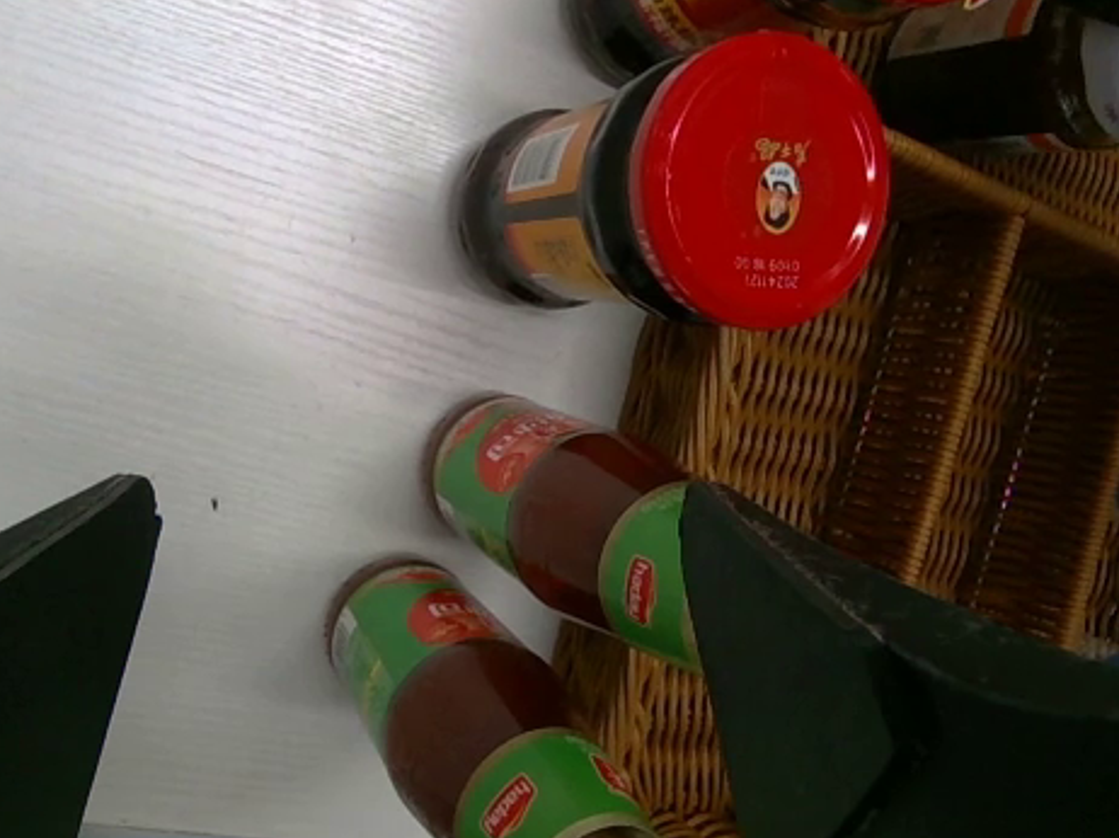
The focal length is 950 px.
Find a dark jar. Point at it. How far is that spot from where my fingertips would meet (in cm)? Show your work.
Where the fingertips would meet: pixel (412, 501), depth ≈ 14.9 cm
Dark jar: pixel (720, 192), depth ≈ 20.6 cm
Forward = object depth − fingertip depth = 20.6 − 14.9 = 5.7 cm
Right of the fingertips ≈ 6.5 cm
Down from the fingertips ≈ -6.1 cm
Distance = √(forward² + right² + down²) = √(5.7² + 6.5² + (-6.1)²) = 10.6 cm
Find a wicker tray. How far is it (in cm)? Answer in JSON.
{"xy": [940, 427], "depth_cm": 33.9}
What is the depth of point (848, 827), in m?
0.086
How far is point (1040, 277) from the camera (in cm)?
39.8
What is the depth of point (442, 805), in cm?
22.1
